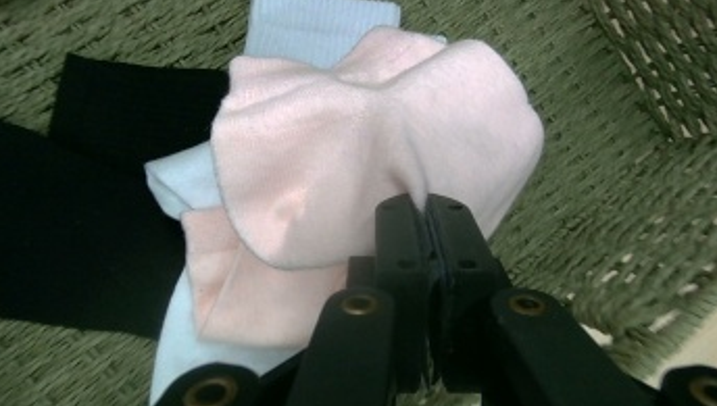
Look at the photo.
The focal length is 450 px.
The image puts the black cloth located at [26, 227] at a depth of nineteen centimetres.
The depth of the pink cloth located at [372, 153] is twelve centimetres.
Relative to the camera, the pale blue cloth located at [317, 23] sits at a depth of twenty-one centimetres.
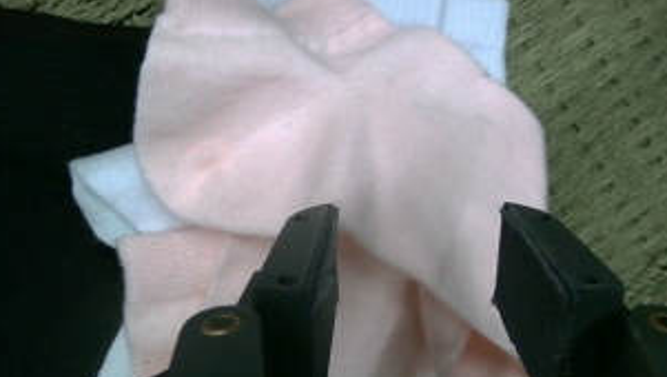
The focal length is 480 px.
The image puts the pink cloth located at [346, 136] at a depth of twelve centimetres.
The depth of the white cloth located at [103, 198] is thirteen centimetres.
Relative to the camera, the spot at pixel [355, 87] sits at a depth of fourteen centimetres.
